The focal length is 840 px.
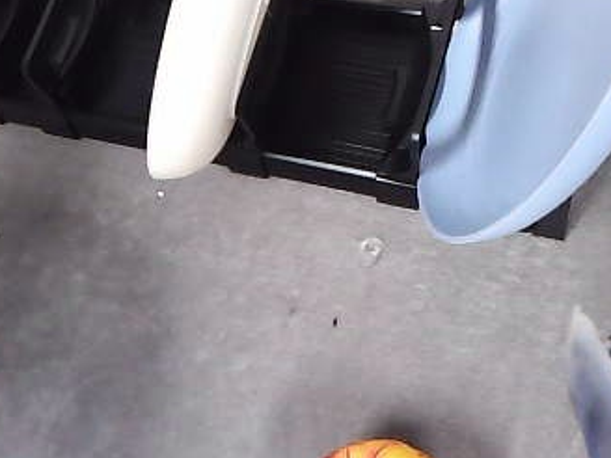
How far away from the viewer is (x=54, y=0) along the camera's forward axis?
462mm

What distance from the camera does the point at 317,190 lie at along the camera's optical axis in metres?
0.47

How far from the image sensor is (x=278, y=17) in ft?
1.50

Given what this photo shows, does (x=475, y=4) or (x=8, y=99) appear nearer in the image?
(x=475, y=4)

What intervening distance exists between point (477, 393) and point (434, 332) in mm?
36

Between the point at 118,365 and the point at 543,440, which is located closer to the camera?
the point at 543,440

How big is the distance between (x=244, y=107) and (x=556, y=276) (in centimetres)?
18.0

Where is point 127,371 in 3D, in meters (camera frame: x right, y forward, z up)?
(-0.097, 0.459, -0.078)

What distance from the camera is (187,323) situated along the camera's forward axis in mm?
461

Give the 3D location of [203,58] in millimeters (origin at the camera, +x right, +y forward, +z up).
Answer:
(-40, 326, 67)

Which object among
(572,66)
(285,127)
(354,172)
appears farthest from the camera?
(285,127)

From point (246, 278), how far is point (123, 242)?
7.9 cm

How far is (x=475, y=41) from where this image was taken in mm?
454

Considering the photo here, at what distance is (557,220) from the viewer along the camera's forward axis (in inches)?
16.80

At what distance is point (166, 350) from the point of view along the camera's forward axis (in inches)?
18.05

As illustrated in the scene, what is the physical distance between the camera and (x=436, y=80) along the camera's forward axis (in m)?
0.43

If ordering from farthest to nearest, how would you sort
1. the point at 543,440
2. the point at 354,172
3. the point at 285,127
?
the point at 285,127, the point at 354,172, the point at 543,440

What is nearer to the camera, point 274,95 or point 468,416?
point 468,416

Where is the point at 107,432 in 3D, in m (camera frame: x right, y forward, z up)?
(-0.106, 0.450, -0.108)

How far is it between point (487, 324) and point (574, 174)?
0.15 m

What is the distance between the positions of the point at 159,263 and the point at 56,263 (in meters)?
0.06

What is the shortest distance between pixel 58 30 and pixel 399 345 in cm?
26.6

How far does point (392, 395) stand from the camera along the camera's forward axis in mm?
428
